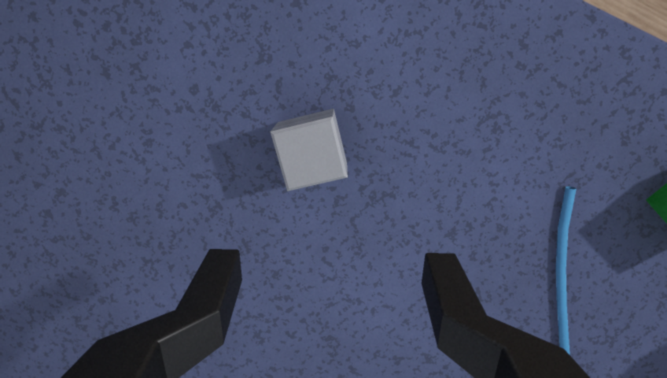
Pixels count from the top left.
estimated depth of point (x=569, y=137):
24.9 centimeters
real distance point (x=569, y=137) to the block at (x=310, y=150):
14.3 centimeters
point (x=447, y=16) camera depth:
23.2 centimeters
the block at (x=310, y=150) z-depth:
22.2 centimeters
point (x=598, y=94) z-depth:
24.2 centimeters
